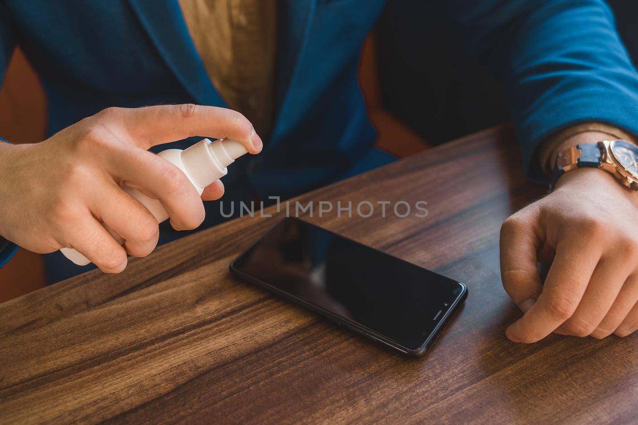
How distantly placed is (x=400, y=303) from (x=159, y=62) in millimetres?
478

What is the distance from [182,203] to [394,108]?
1.27 meters

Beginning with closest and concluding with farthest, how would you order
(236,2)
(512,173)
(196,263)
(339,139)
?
(196,263), (512,173), (236,2), (339,139)

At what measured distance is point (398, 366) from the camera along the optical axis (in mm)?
395

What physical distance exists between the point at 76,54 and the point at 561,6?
68 cm

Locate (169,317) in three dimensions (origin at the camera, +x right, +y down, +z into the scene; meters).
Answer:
(-0.14, 0.10, 0.45)

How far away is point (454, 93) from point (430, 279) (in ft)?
3.15

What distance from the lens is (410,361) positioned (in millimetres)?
398

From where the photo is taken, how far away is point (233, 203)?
0.81 meters

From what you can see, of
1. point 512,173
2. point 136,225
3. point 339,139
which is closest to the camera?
point 136,225

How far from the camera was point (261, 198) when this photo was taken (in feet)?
2.72

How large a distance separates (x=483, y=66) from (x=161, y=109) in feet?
2.02

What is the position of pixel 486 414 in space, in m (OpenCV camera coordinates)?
(0.12, 0.15, 0.36)

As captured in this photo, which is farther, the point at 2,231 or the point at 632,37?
the point at 632,37

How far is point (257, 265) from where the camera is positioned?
0.48m

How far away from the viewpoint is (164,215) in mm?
419

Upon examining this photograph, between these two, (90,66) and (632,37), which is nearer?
(90,66)

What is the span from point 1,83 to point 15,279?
0.37m

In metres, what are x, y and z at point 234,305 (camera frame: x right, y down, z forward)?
(-0.08, 0.09, 0.45)

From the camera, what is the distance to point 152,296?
0.47 metres

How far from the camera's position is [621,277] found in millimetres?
403

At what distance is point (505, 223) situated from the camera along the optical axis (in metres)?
0.46
